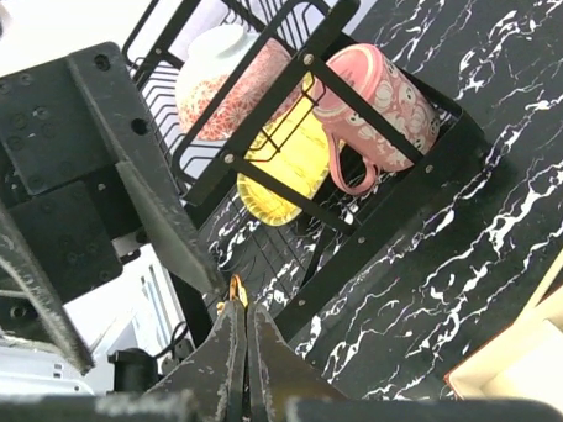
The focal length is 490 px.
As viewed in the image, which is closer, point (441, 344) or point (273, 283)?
point (441, 344)

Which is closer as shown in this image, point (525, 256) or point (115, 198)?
point (115, 198)

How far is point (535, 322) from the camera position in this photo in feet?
1.212

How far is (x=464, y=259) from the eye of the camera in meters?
0.478

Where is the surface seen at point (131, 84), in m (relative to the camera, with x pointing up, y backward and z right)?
(0.055, -0.210, -0.065)

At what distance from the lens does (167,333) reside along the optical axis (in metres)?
0.775

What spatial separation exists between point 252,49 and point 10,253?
245 mm

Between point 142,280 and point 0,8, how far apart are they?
737mm

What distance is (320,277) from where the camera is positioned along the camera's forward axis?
0.513m

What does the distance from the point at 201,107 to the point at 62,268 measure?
0.681 ft

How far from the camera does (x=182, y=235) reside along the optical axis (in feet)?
0.593

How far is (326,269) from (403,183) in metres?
0.117

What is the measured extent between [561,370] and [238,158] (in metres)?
0.303

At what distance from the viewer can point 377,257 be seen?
1.807 ft

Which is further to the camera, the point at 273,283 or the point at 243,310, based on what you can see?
the point at 273,283

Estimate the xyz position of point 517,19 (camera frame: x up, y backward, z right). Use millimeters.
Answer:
(205, -546, 253)

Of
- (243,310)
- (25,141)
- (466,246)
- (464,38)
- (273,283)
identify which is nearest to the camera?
(243,310)

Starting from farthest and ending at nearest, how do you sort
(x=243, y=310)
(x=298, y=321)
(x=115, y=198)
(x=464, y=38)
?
(x=464, y=38), (x=298, y=321), (x=115, y=198), (x=243, y=310)

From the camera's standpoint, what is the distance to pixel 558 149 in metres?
0.459

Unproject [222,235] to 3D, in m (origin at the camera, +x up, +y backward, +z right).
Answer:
(-0.039, -0.769, -0.094)

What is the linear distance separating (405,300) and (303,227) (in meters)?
0.189

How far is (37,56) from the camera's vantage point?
632 mm

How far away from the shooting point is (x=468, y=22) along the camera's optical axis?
1.944ft
